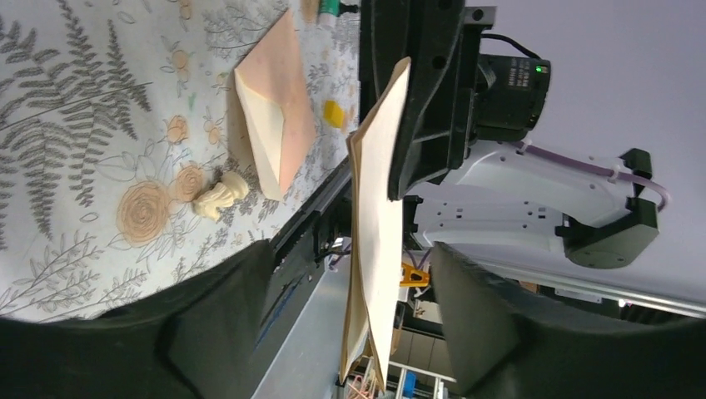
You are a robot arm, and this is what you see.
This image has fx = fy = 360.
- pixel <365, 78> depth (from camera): 9.0 inches
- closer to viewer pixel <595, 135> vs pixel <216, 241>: pixel <216, 241>
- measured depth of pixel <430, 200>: 21.2 inches
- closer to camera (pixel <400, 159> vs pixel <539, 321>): pixel <539, 321>
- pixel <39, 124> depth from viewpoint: 6.1 inches
